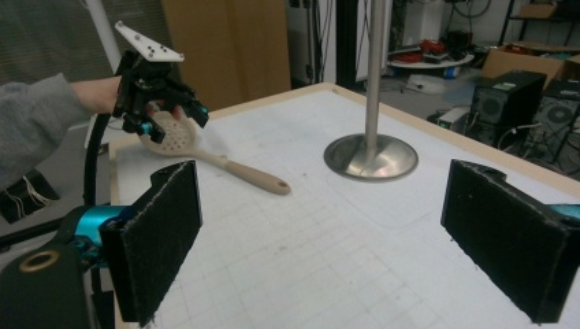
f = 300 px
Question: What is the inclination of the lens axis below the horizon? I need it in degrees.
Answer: 32

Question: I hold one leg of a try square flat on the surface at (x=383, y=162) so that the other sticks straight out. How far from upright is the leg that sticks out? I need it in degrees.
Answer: 4

